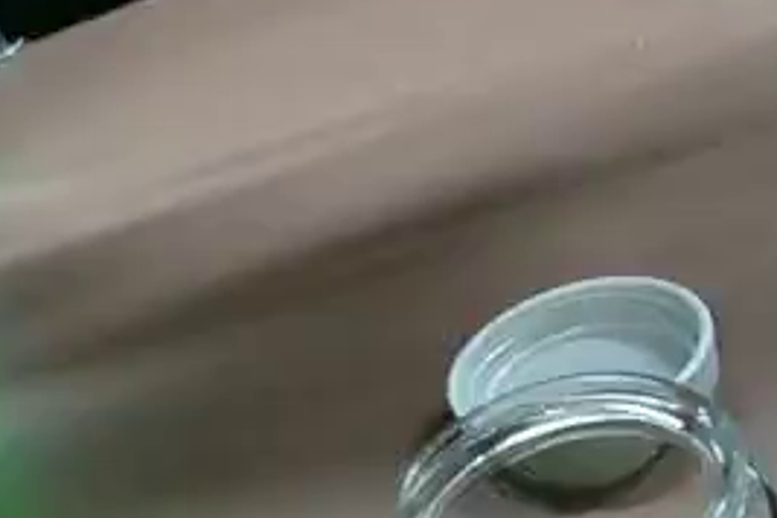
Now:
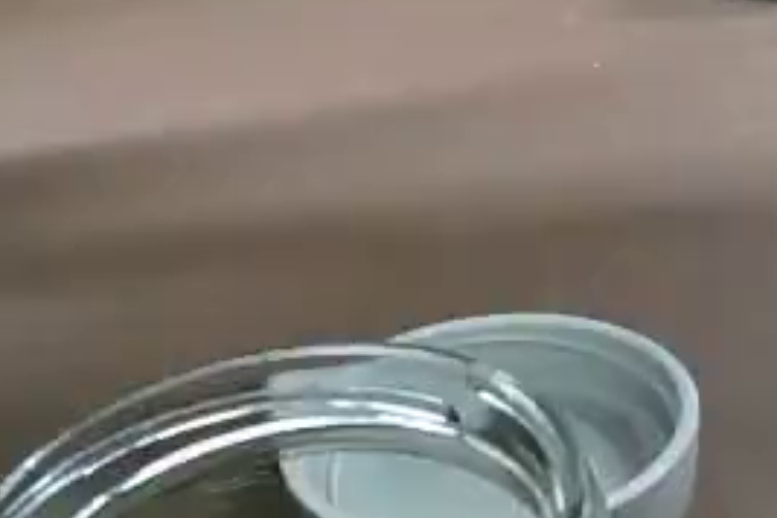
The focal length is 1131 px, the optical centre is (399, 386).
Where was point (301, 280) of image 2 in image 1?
[436, 270]
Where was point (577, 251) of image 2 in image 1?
[638, 215]
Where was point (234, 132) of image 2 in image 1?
[356, 147]
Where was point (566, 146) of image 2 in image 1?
[622, 123]
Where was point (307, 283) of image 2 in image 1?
[441, 271]
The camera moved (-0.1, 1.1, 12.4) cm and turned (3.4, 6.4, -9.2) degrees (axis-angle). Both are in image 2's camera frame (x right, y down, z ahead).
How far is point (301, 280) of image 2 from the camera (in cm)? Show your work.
In image 1: (436, 270)
Lens distortion: small
With the camera's turn undone = (436, 270) rotated by (-3.4, -6.4, 9.2) degrees = (323, 334)
Shift in y = 334 - 280 = 54 px
Pixels from centre = 334 - 386 = -52 px
Depth = (focal length * move down - pixels from centre * move ahead) / shift = (1131 * 1.1 - (-52) * 12.4) / 54 = (1244.1 - (-644.8)) / 54 = 1888.9 / 54 = 35.0 cm
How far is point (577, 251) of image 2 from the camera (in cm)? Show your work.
In image 1: (638, 215)
Lens distortion: small
With the camera's turn undone = (638, 215) rotated by (-3.4, -6.4, 9.2) degrees = (526, 315)
Shift in y = 315 - 251 = 64 px
Pixels from centre = 315 - 386 = -71 px
Depth = (focal length * move down - pixels from centre * move ahead) / shift = (1131 * 1.1 - (-71) * 12.4) / 64 = (1244.1 - (-880.4)) / 64 = 2124.5 / 64 = 33.2 cm
